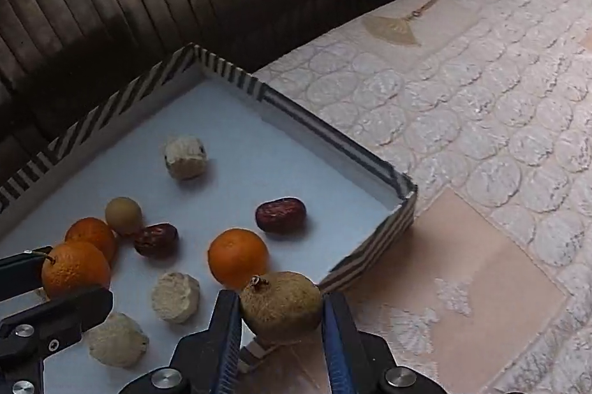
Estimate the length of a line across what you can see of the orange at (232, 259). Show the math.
Physical size ≈ 3.1 cm
Endpoints: (212, 273), (262, 240)
Size in pixels = √((262 − 212)² + (273 − 240)²) = 60 px
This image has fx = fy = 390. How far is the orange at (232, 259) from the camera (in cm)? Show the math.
Depth = focal length × physical size ÷ size in pixels = 390 × 3.1 ÷ 60 = 20.1 cm
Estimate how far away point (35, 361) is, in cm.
10.0
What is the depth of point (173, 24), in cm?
36.5
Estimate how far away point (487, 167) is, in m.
0.22
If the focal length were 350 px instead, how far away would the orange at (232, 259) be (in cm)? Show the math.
Depth = focal length × physical size ÷ size in pixels = 350 × 3.1 ÷ 60 = 18.1 cm
